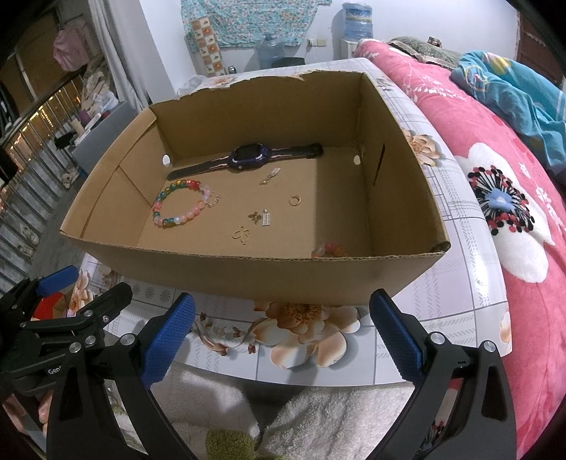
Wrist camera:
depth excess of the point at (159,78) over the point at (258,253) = 101.7 cm
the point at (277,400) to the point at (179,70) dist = 220.1 cm
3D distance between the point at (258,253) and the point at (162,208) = 16.3 cm
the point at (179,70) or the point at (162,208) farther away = the point at (179,70)
